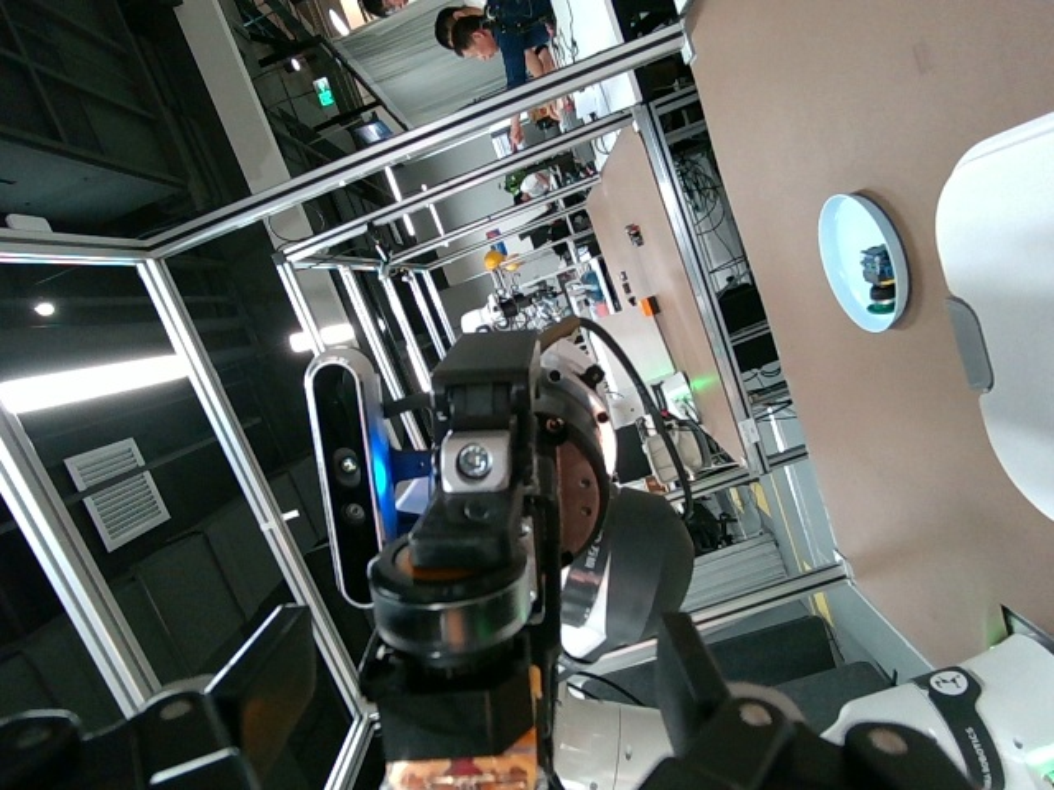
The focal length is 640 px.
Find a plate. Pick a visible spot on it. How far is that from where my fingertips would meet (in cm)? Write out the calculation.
Where the fingertips would meet: pixel (489, 629), depth ≈ 16.4 cm
Plate: pixel (858, 234), depth ≈ 79.7 cm
Forward = object depth - fingertip depth = 79.7 - 16.4 = 63.3 cm
Right of the fingertips ≈ 42.3 cm
Down from the fingertips ≈ -26.5 cm
Straight-line distance = √(forward² + right² + down²) = √(63.3² + 42.3² + (-26.5)²) = 80.6 cm
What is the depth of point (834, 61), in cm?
74.0
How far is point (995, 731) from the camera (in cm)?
68.1
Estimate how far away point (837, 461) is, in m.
1.207
